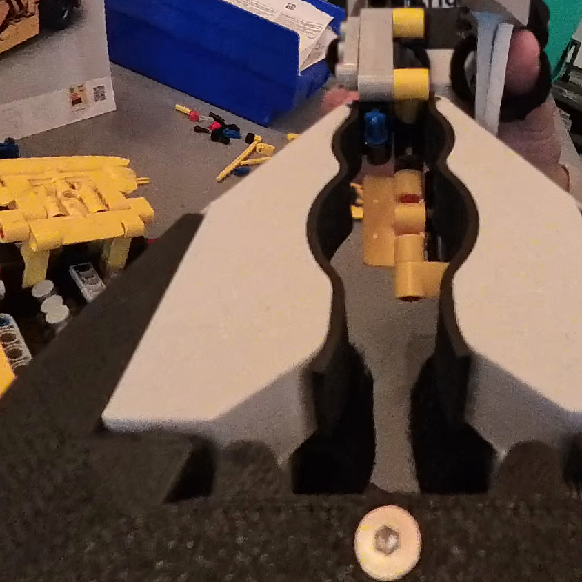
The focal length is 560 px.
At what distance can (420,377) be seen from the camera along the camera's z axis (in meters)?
0.329

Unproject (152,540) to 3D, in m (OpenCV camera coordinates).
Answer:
(-0.011, 0.021, 0.060)

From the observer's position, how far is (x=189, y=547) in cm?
5.9

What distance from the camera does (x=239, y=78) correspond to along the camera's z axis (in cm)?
50.8

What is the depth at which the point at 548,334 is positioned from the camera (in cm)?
7.2

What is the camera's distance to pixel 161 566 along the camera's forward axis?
5.8 cm

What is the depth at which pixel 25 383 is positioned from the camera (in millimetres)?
79

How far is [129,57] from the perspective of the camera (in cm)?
53.4

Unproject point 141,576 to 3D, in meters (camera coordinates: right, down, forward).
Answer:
(-0.011, 0.023, 0.058)

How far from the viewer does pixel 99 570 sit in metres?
0.059

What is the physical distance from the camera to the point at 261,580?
2.20 inches
